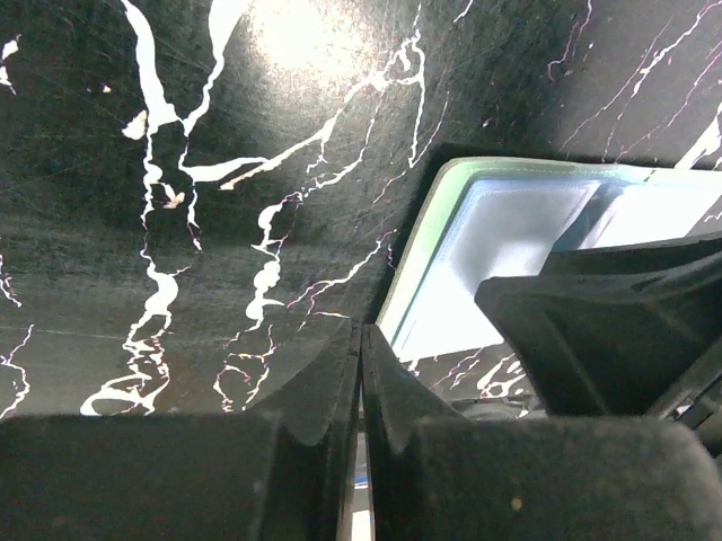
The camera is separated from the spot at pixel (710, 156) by 0.207m.
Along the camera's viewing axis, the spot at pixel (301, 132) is 0.133m out.
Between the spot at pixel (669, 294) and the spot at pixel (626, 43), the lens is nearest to the spot at pixel (669, 294).
